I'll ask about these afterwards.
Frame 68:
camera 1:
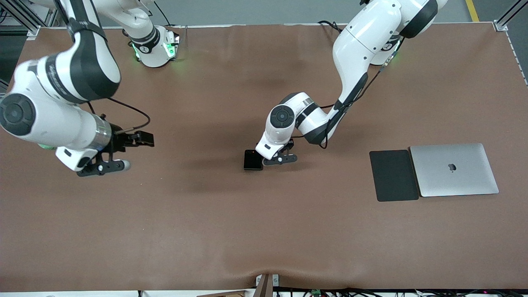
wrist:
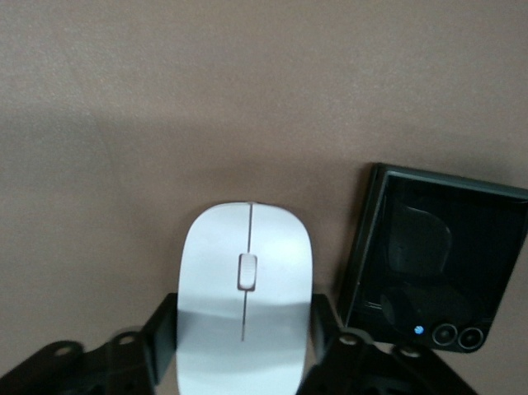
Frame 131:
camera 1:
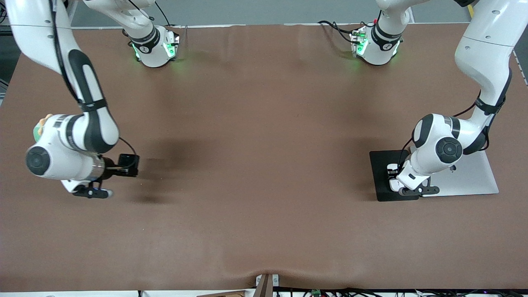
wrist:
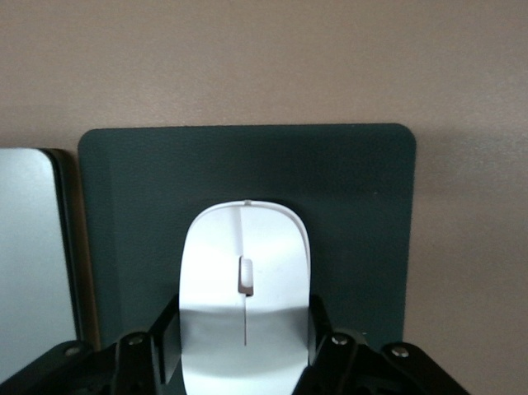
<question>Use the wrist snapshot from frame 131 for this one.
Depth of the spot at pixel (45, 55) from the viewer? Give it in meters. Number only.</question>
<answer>0.149</answer>
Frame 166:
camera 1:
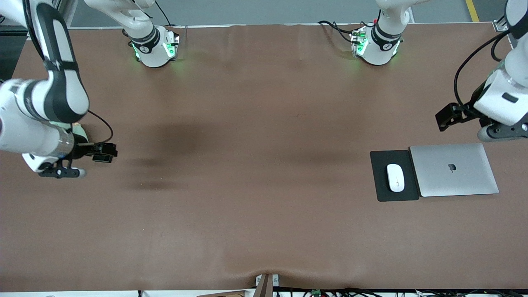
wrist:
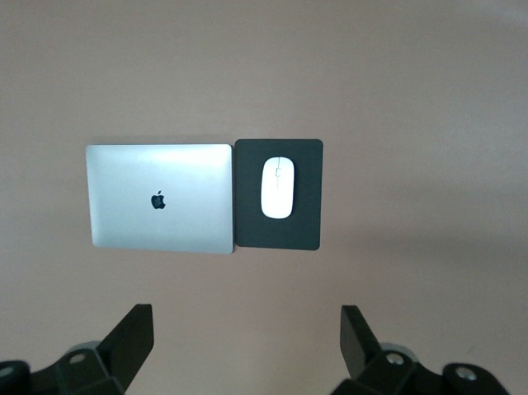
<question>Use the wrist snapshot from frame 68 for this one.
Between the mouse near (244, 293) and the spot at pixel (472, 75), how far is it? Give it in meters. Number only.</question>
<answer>0.137</answer>
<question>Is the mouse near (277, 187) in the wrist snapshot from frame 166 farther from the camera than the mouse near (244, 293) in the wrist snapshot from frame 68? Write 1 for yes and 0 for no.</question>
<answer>1</answer>
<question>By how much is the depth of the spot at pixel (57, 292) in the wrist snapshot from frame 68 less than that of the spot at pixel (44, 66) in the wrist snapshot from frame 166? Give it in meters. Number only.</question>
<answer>0.489</answer>
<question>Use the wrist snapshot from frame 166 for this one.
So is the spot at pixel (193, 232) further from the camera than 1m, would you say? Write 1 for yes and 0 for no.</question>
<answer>0</answer>
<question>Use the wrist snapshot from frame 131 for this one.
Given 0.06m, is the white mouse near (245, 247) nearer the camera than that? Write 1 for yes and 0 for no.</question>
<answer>0</answer>
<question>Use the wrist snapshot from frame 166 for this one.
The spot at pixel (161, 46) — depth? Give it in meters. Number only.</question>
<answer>0.601</answer>
